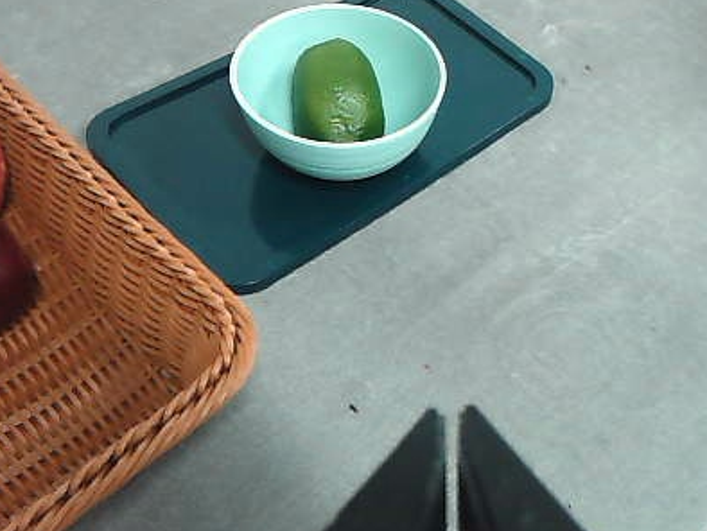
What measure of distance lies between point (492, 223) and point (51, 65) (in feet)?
1.00

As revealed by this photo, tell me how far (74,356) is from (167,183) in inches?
4.61

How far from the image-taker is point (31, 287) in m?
0.42

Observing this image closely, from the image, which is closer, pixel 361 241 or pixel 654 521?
pixel 654 521

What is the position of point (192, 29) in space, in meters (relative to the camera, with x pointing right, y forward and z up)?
(-0.109, 0.572, 0.162)

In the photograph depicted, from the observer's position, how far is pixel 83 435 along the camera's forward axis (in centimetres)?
39.4

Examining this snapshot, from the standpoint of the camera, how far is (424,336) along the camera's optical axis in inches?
16.78

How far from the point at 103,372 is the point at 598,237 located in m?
0.27

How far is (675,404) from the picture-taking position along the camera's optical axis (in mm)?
399

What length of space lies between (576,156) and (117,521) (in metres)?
0.32

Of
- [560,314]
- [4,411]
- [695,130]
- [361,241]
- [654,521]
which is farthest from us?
[695,130]

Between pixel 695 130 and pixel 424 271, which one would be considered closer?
pixel 424 271

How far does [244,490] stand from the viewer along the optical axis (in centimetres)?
38.3

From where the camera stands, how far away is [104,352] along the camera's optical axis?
42.0cm

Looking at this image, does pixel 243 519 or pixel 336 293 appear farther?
pixel 336 293

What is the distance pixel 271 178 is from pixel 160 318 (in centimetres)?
12.4

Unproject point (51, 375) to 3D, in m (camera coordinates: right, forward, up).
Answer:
(-0.142, 0.412, -0.052)

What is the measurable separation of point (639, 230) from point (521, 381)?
0.13 meters

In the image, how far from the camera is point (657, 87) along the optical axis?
20.98 inches

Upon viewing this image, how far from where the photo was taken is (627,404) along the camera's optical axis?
1.314 ft

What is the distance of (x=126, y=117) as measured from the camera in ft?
1.69

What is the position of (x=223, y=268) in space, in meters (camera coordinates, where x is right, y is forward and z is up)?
(-0.069, 0.449, -0.001)

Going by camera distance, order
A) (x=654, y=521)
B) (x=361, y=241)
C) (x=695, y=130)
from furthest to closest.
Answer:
(x=695, y=130)
(x=361, y=241)
(x=654, y=521)
